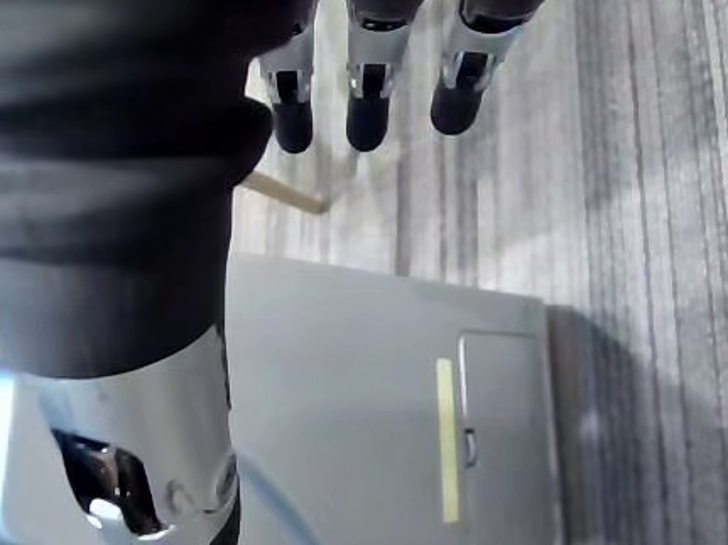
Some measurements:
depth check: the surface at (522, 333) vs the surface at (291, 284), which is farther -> The surface at (522, 333)
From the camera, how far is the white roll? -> I can't find the white roll in this picture.
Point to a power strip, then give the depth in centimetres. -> I can't see the power strip here.
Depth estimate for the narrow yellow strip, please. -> 31.5 cm
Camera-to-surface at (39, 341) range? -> 5.8 cm
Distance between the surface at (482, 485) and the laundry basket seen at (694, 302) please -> I can't see the laundry basket here.
